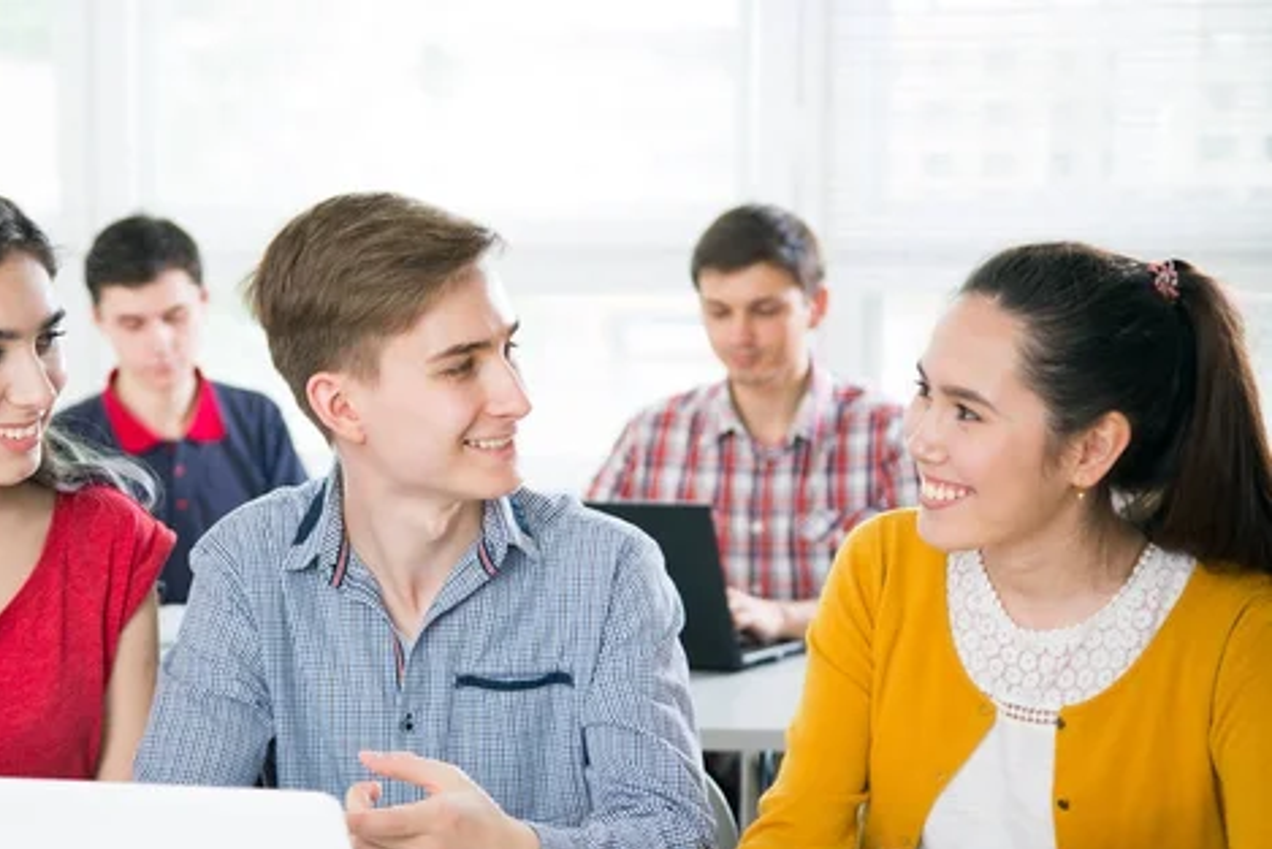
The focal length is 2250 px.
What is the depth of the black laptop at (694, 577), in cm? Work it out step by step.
Edges: (588, 502), (801, 650)
True size ≈ 39.9 cm
Apparent size = √((801 - 588)² + (650 - 502)²) = 259 px
Depth = focal length · true size / apparent size = 2250 · 39.9 / 259 = 346.6 cm
